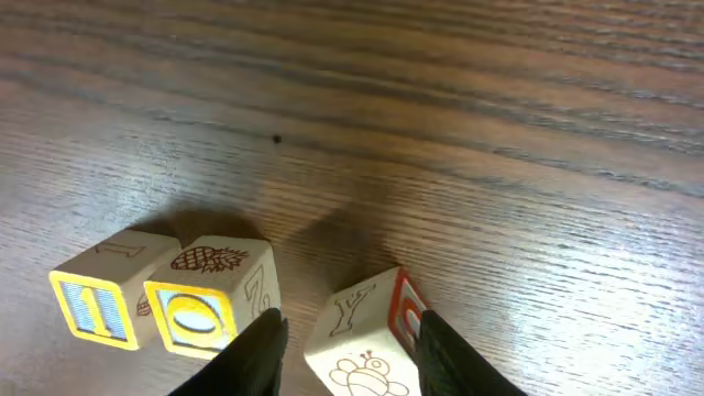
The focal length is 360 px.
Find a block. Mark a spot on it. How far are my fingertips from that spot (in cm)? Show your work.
Where the fingertips would meet: at (348, 327), depth ≈ 9.5 cm
Block: at (96, 281), depth ≈ 12.1 cm
Forward = object depth - fingertip depth = 12.1 - 9.5 = 2.6 cm
Right of the fingertips ≈ -8.6 cm
Down from the fingertips ≈ -0.6 cm
Distance = sqrt(forward^2 + right^2 + down^2) = sqrt(2.6^2 + (-8.6)^2 + (-0.6)^2) = 9.0 cm
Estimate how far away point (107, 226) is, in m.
0.151
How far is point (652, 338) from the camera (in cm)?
11.1
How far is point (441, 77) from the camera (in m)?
0.099
